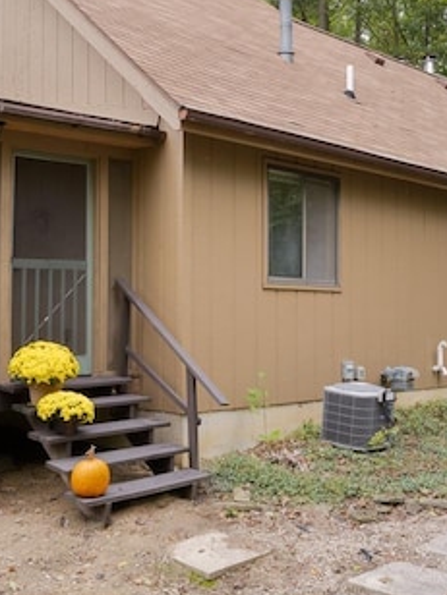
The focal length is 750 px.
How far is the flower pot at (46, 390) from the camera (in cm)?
552.3
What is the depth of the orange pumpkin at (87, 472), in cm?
487.3
